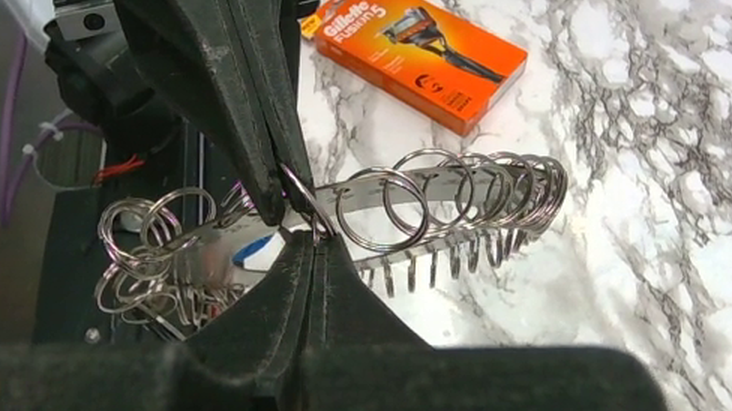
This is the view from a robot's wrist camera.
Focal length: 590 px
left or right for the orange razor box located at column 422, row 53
right
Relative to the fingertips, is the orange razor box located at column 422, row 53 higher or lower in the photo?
higher
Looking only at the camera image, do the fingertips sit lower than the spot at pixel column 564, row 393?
no
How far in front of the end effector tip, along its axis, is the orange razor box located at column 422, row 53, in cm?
35.0
